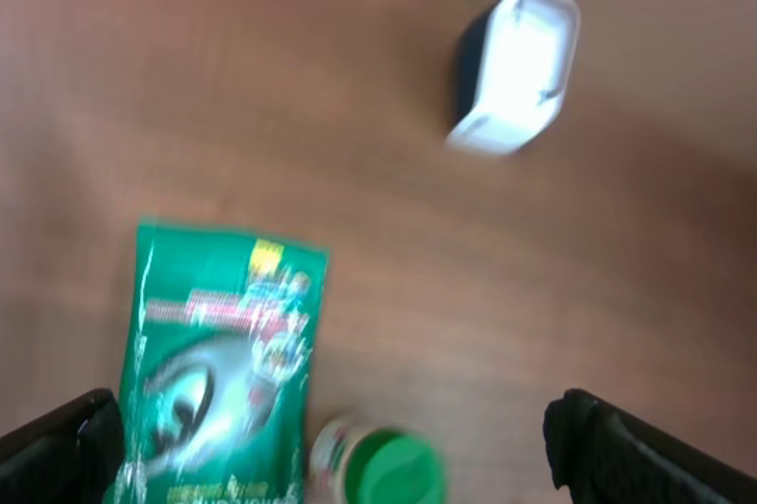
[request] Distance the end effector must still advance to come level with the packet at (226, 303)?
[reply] 18.5 cm
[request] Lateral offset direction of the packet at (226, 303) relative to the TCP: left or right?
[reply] left
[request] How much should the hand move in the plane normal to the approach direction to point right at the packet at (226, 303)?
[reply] left: 7.6 cm, down: 9.0 cm
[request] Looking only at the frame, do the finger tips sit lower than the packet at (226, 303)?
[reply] yes
